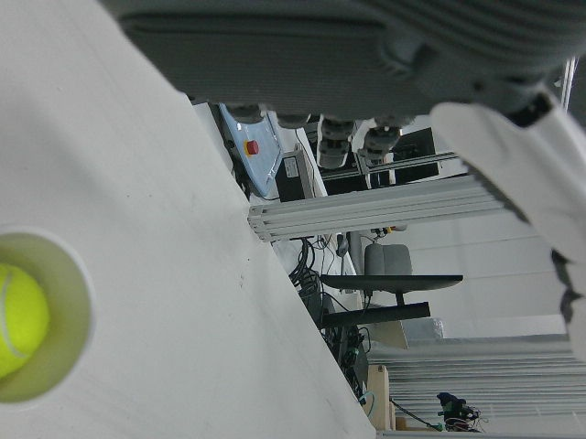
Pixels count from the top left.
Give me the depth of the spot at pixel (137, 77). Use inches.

roughly 19 in

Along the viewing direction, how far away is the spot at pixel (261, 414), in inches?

roughly 27 in

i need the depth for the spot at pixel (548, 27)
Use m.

roughly 0.07 m

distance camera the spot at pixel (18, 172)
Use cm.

roughly 32 cm

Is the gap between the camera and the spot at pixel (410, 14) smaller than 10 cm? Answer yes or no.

yes

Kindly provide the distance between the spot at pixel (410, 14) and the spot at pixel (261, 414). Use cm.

roughly 71 cm

